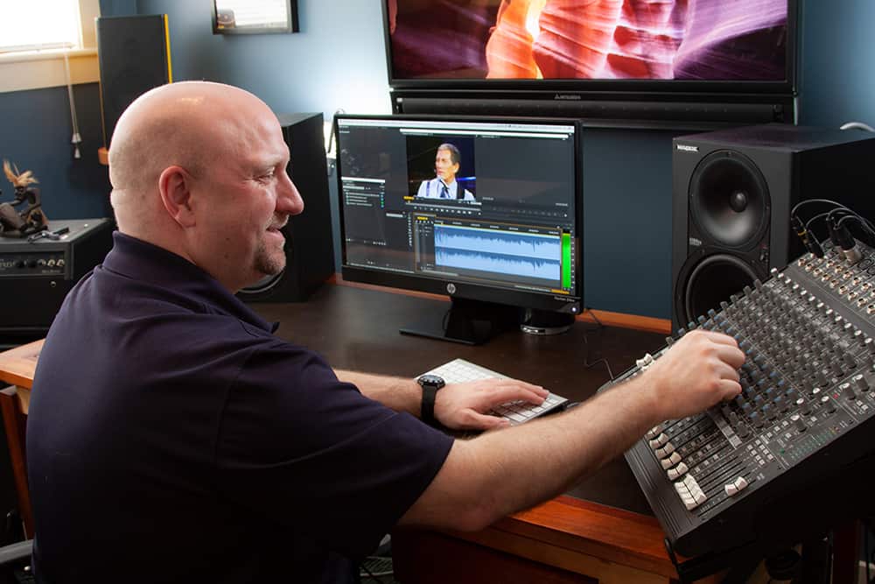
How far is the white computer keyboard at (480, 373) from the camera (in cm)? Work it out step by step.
Opposite edges: (430, 370), (546, 413)
Actual size ≈ 20.0 cm
Apparent size = √((546 - 430)² + (413 - 370)²) = 124 px
Focal length ≈ 940 px
Distance = focal length × actual size / apparent size = 940 × 20.0 / 124 = 151.6 cm
